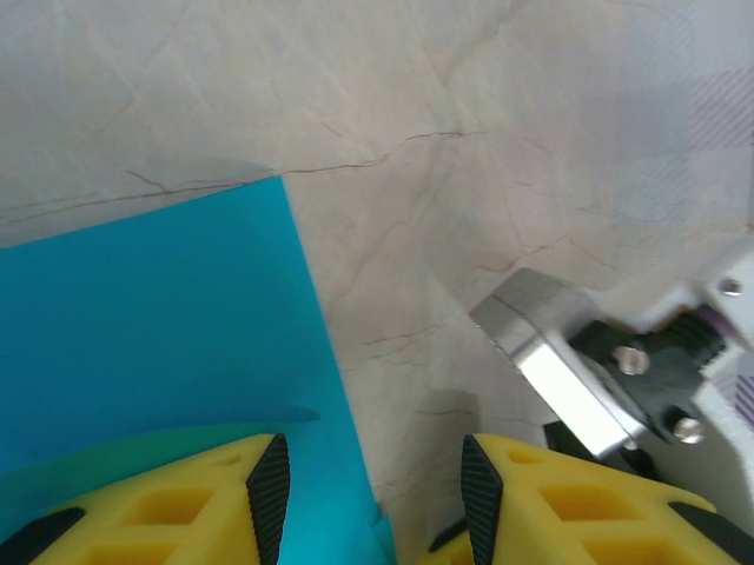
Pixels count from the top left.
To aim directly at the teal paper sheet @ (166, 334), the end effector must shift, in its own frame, up.
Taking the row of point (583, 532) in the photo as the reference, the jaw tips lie above it.
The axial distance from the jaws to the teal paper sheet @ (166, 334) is 0.01 meters.
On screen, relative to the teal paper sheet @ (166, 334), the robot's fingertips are lower.
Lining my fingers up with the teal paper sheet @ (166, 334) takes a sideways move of 0.04 meters left.
